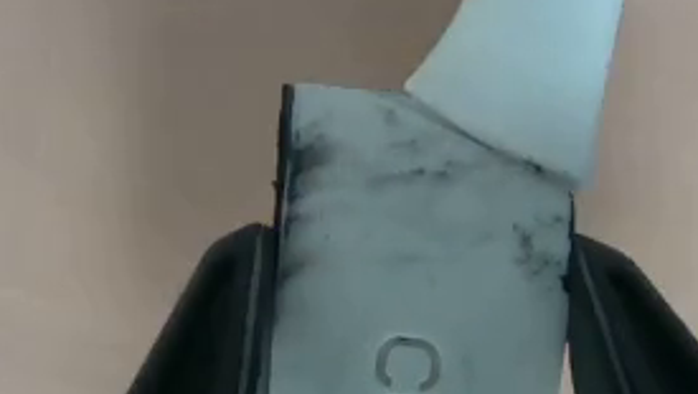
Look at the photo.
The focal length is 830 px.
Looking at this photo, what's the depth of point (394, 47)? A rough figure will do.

21 centimeters

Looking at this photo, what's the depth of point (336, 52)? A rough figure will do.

20 centimeters

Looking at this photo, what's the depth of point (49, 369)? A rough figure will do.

20 centimeters

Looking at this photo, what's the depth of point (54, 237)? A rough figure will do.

21 centimeters

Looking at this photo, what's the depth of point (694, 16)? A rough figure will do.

22 centimeters

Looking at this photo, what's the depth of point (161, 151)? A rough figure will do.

21 centimeters

